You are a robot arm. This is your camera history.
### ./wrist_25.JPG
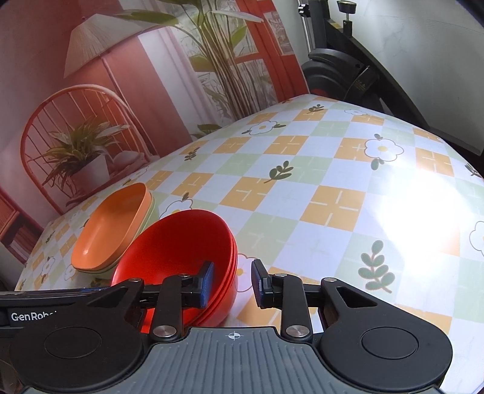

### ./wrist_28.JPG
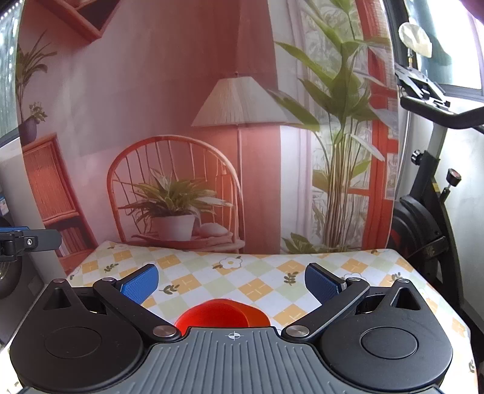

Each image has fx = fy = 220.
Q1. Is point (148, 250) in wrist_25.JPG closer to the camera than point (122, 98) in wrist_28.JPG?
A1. Yes

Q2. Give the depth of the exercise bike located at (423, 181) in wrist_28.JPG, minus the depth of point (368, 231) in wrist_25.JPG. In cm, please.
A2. 37.5 cm

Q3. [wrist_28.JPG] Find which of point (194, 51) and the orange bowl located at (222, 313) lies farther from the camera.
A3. Point (194, 51)

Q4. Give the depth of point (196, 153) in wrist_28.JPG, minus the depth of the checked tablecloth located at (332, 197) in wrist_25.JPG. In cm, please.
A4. 36.3 cm

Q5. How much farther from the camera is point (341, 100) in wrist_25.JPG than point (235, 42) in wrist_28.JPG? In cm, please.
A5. 15.5 cm

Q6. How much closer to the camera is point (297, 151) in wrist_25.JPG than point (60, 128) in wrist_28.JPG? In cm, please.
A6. 20.3 cm

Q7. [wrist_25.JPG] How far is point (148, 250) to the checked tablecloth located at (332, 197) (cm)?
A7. About 19.4 cm

